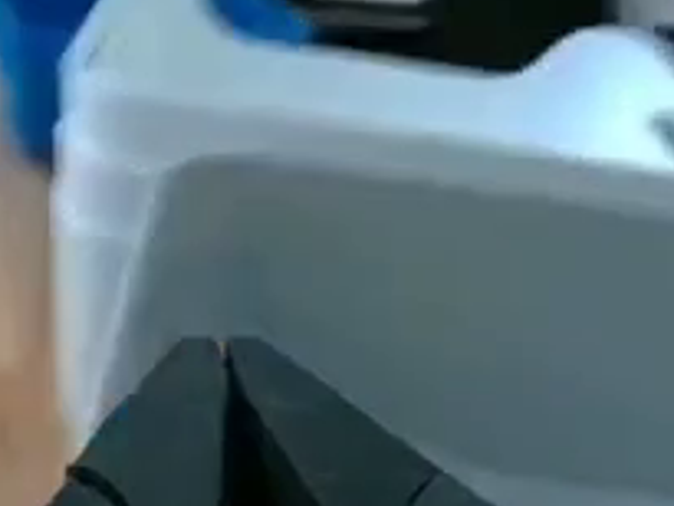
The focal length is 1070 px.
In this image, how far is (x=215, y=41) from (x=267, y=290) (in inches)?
5.73

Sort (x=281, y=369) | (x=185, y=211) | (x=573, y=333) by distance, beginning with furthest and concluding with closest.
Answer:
(x=573, y=333)
(x=185, y=211)
(x=281, y=369)

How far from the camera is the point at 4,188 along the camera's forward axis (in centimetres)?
50.0

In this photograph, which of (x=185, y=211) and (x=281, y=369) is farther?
(x=185, y=211)

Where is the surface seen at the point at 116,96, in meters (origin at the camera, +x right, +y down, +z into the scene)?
(-0.063, -0.044, 0.295)

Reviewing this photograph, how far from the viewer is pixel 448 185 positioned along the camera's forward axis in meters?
0.285

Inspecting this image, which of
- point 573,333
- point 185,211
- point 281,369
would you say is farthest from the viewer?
point 573,333

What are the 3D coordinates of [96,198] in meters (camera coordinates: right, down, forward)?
(-0.070, -0.016, 0.303)

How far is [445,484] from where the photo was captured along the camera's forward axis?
7.6 cm

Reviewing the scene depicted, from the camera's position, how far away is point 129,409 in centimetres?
8.5

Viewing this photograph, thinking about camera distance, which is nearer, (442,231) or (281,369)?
(281,369)

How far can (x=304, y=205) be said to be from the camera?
0.912ft

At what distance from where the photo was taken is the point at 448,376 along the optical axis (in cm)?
30.7

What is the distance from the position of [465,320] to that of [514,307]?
0.013m

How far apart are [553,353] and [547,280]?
0.077 ft

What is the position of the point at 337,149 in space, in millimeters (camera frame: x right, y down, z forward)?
(-1, -29, 298)

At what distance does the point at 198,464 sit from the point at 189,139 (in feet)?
0.759

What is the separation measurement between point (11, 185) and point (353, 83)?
19.1cm

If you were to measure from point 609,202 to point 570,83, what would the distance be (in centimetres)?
14.8

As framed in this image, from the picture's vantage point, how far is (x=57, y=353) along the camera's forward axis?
1.283 ft

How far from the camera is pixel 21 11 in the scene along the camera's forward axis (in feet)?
1.769

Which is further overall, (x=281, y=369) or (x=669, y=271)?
(x=669, y=271)

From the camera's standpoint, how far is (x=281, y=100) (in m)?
0.400
